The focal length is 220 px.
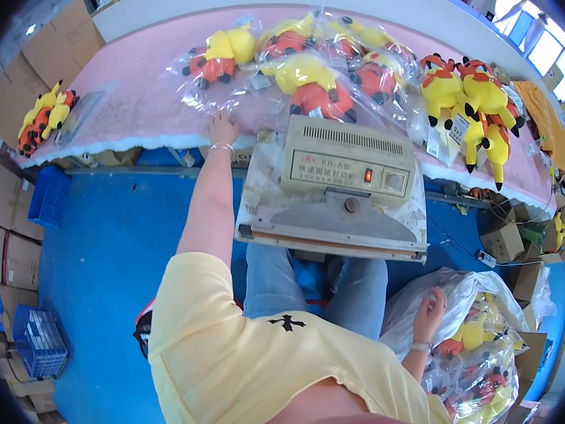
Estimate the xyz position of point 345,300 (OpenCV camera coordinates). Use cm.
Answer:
(19.0, 26.9, 60.4)

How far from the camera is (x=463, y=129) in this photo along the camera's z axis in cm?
41.8

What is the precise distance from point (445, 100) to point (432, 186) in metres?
0.875

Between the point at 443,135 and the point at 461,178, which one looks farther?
the point at 461,178

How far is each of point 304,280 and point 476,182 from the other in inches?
37.08

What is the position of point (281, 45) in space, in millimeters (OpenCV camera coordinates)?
(-5, -538, 552)

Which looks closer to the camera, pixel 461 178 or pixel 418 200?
pixel 418 200

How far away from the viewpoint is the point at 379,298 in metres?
0.584

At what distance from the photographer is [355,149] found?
438 millimetres

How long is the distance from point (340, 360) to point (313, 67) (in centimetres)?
61.6

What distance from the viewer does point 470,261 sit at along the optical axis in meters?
1.025

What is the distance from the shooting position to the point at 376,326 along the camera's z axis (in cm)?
53.2

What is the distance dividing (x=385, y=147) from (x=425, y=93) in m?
0.345

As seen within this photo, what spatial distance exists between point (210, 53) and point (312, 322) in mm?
762

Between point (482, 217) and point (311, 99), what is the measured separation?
1.538 metres

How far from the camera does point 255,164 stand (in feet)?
1.748

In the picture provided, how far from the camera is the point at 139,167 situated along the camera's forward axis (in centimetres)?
128.2

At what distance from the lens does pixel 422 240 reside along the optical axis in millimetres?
477

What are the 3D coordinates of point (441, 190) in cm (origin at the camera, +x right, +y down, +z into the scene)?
(113.8, -15.3, 124.3)

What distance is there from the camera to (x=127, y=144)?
0.641 meters
